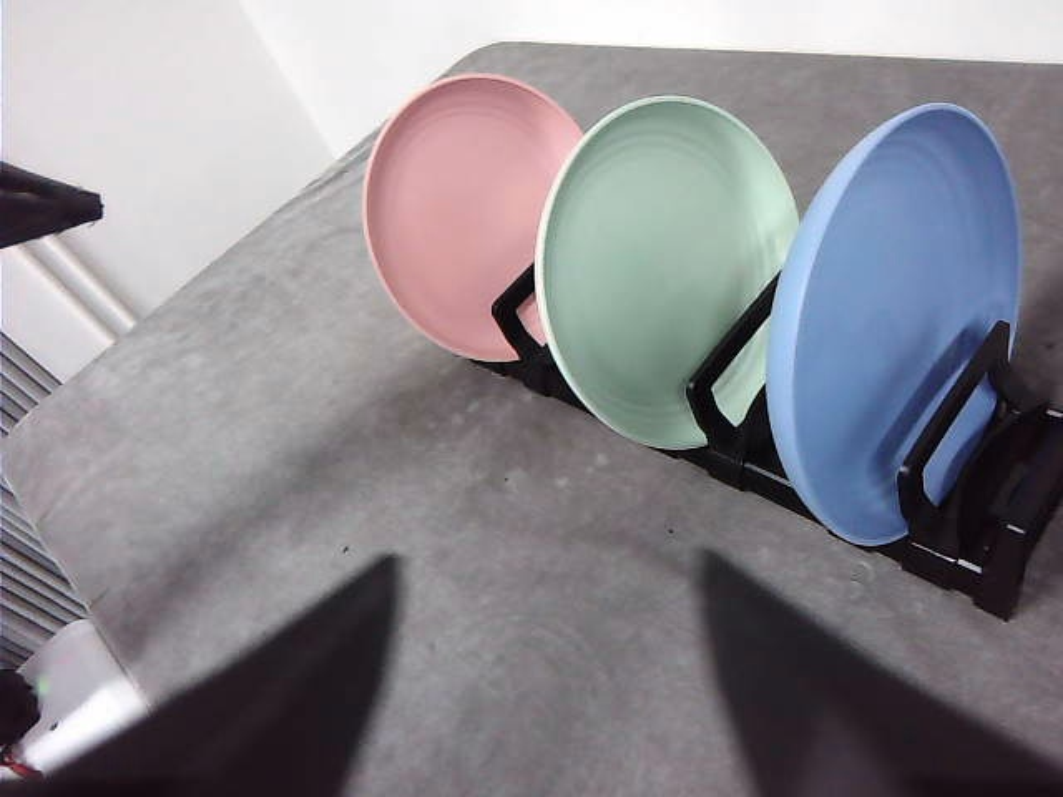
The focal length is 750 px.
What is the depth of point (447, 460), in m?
0.54
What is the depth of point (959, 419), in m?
0.39
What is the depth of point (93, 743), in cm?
48.2
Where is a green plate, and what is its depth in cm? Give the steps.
Location: (670, 223)
Edges: (589, 408), (717, 108)
Apparent size = sqrt((717 - 589)^2 + (408 - 108)^2) = 326 px
Physical size: about 19.0 cm
Depth = focal length * physical size / apparent size = 750 * 19.0 / 326 = 43.7 cm
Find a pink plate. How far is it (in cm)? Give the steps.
Location: (462, 166)
Edges: (421, 329), (496, 77)
Apparent size = sqrt((496 - 421)^2 + (329 - 77)^2) = 263 px
Physical size: about 18.4 cm
Depth = focal length * physical size / apparent size = 750 * 18.4 / 263 = 52.5 cm
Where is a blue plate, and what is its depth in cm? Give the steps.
Location: (899, 278)
Edges: (796, 488), (984, 126)
Apparent size = sqrt((984 - 796)^2 + (488 - 126)^2) = 408 px
Physical size: about 18.8 cm
Depth = focal length * physical size / apparent size = 750 * 18.8 / 408 = 34.6 cm
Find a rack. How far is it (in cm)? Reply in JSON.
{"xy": [969, 543], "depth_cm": 35.9}
